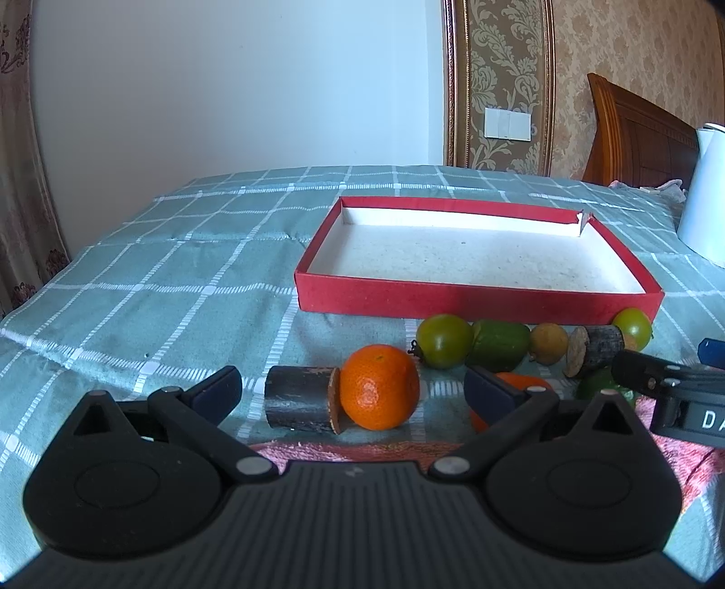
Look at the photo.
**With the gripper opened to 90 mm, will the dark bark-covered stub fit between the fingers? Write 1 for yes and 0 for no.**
1

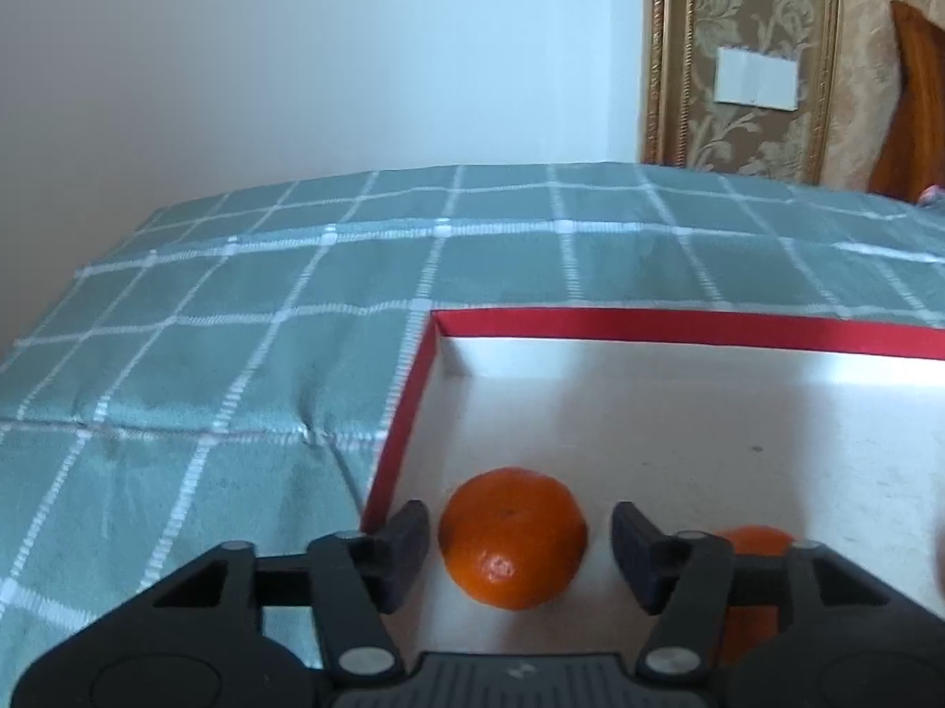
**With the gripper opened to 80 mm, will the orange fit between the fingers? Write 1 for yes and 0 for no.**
1

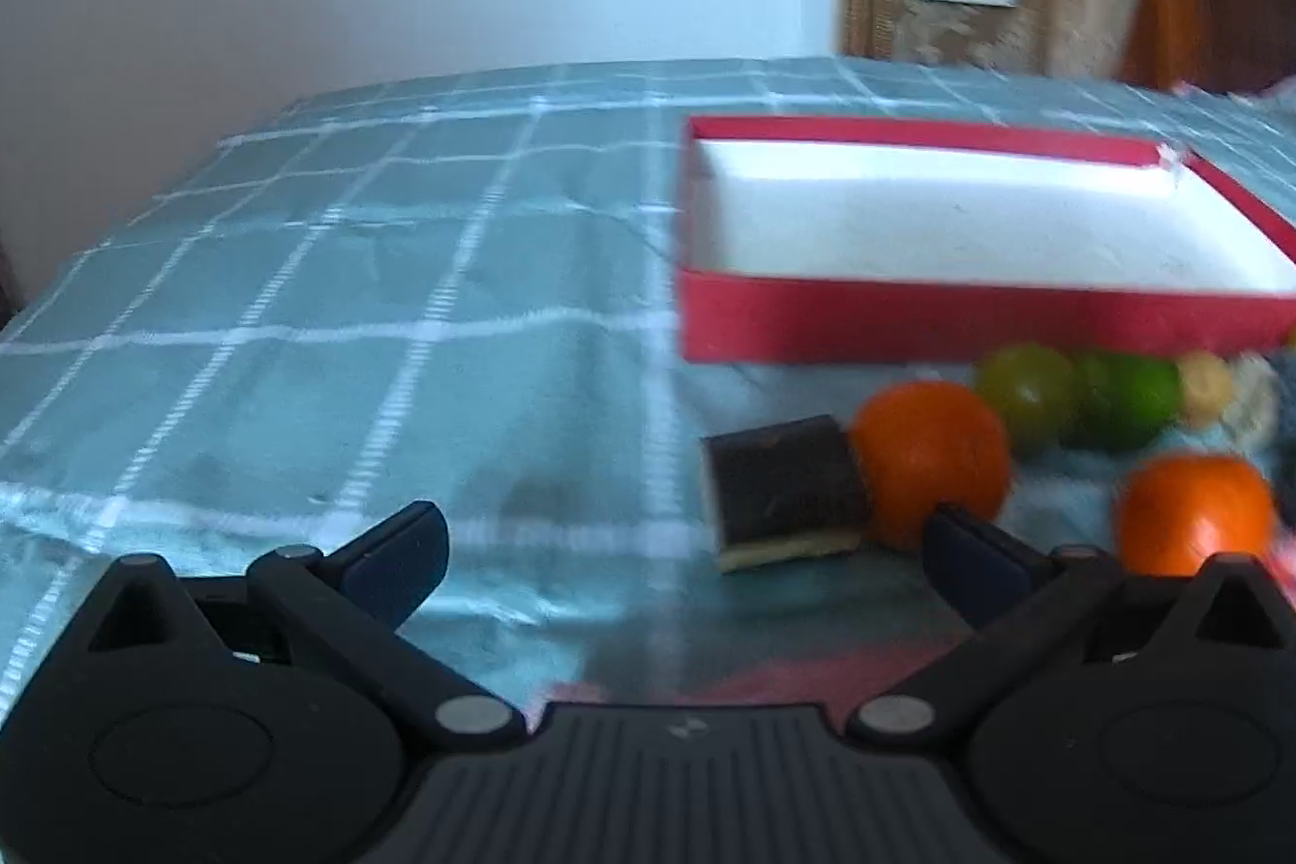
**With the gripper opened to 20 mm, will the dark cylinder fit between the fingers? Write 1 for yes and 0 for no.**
0

